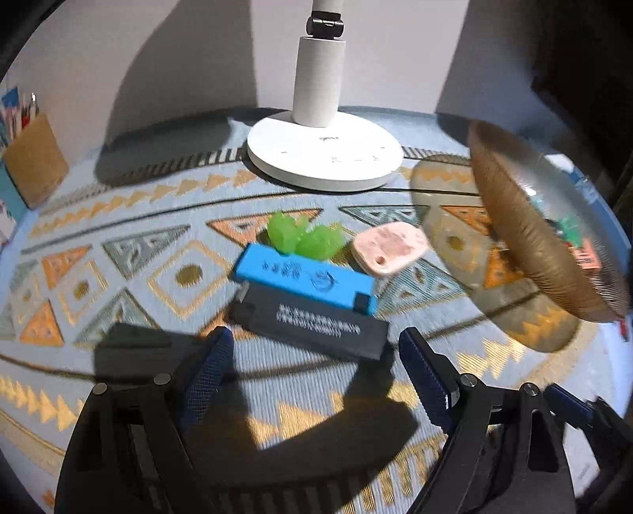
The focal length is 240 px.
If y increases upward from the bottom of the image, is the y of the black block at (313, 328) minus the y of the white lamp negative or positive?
Negative
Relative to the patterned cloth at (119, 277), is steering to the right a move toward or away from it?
Away from
